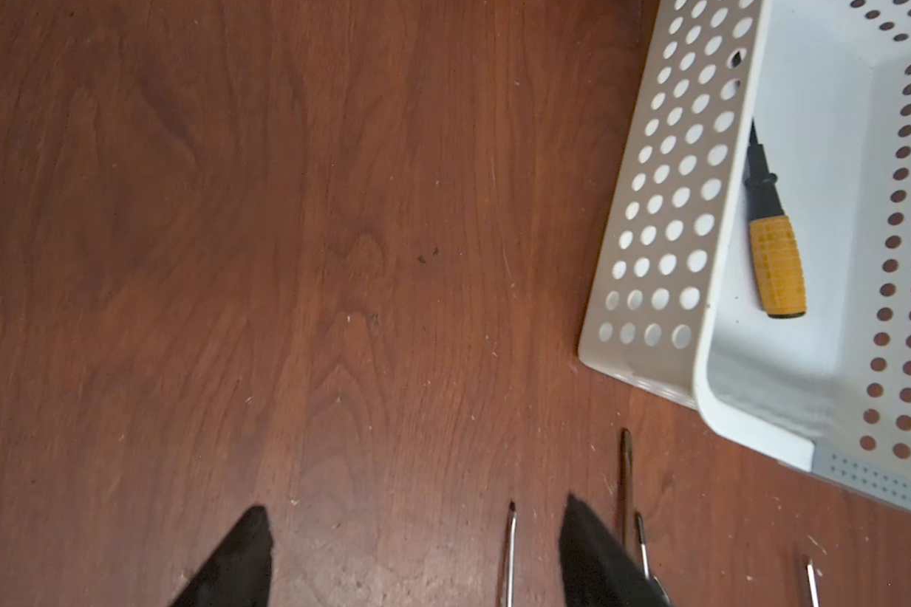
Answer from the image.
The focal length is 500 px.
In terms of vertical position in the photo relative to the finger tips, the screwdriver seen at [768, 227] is further up.
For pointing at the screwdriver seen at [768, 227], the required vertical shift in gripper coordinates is down.
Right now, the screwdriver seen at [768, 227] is 0.287 m from the gripper tips.
